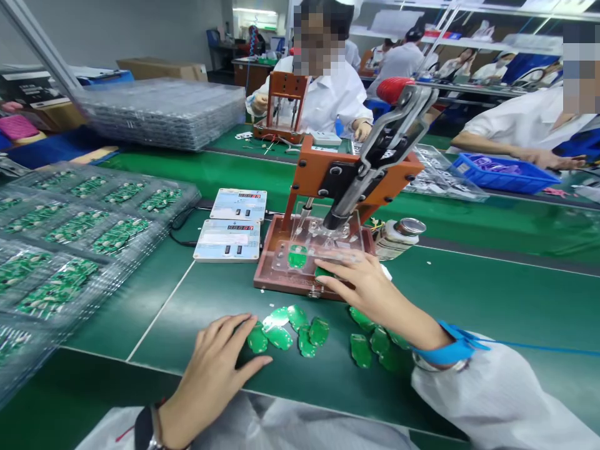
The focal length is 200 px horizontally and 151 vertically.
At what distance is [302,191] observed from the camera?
24.0cm

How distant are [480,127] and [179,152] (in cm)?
129.5

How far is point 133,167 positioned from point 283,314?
99.6 cm

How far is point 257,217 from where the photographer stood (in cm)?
42.0

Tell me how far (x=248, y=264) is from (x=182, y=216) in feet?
0.701

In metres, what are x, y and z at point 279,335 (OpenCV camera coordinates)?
(-0.032, 0.215, 0.288)

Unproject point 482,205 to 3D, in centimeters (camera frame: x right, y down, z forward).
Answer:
(59.7, -9.0, 73.1)

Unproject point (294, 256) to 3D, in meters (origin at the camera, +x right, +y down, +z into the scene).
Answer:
(-0.010, 0.064, 0.303)

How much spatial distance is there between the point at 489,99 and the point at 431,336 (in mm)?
5262

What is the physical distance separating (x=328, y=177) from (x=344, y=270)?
155 mm

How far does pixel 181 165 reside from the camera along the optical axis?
711 millimetres

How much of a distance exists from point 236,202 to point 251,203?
3.5cm

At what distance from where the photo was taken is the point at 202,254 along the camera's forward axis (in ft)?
1.094

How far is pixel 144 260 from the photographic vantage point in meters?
0.335

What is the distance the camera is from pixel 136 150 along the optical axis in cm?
69.0

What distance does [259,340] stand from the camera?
27.8 cm

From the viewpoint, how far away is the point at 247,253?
35.3 centimetres

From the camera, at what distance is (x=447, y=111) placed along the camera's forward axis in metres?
4.278
